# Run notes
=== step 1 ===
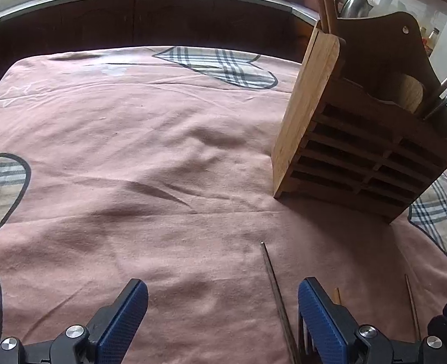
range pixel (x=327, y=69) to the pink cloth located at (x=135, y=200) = 160 mm
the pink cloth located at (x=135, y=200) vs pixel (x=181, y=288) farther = the pink cloth located at (x=135, y=200)
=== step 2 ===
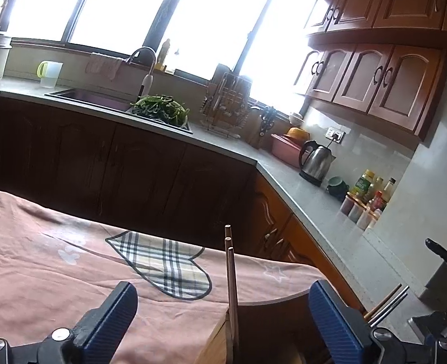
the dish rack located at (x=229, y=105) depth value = 1536 mm
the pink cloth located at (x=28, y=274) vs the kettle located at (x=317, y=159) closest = the pink cloth
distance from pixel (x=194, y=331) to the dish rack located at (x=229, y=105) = 1407 mm
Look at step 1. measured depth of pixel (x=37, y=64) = 319 mm
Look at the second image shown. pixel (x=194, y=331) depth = 308 mm
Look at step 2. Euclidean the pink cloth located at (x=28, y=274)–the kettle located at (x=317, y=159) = 1423 mm
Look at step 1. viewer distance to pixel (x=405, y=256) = 200 mm
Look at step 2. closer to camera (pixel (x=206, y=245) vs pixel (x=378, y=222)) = pixel (x=378, y=222)
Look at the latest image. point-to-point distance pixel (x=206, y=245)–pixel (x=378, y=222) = 946 mm
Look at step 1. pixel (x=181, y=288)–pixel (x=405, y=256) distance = 219 mm
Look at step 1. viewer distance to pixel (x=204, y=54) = 392 mm
